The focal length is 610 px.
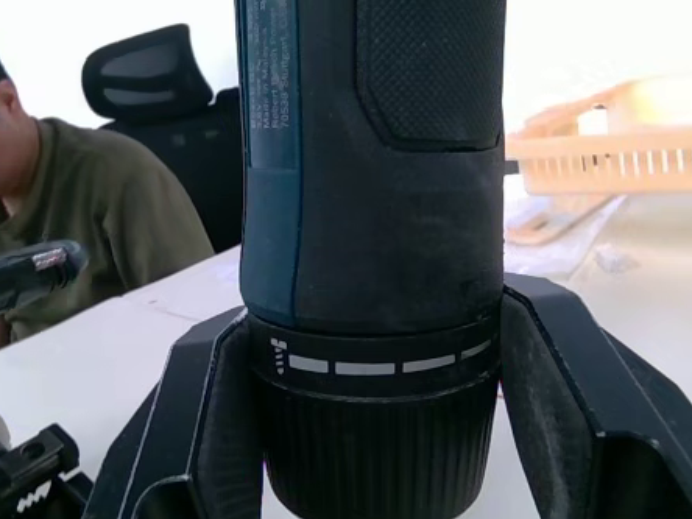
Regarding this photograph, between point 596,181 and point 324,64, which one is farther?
point 596,181

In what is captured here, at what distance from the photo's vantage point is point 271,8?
73mm

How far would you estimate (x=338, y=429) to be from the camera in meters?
0.081

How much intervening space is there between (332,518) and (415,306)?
0.036 metres

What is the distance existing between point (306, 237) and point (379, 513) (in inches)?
1.61

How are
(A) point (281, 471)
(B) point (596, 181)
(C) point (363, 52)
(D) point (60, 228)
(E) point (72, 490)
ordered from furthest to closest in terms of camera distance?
(D) point (60, 228) → (B) point (596, 181) → (E) point (72, 490) → (A) point (281, 471) → (C) point (363, 52)

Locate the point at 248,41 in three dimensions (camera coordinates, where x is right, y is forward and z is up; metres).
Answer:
(-0.012, 0.078, 0.028)

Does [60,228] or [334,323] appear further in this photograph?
[60,228]

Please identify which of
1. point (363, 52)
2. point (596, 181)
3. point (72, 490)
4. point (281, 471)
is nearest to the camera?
point (363, 52)

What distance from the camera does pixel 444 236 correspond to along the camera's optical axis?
77mm

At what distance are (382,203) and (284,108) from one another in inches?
0.67

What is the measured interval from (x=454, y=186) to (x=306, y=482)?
1.85 inches

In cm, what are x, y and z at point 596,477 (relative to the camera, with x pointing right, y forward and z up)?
(2.5, 6.2, -2.2)

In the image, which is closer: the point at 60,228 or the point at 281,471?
the point at 281,471

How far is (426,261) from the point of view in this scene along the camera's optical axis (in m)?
0.077

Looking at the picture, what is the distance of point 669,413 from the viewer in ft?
0.208

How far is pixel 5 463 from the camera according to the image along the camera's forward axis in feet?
0.455

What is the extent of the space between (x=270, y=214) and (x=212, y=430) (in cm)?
2.9

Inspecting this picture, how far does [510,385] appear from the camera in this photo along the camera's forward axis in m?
0.087

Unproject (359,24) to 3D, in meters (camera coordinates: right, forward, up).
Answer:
(0.001, 0.070, 0.027)

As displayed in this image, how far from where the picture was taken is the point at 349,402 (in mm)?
79

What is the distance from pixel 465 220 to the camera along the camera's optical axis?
0.078 metres
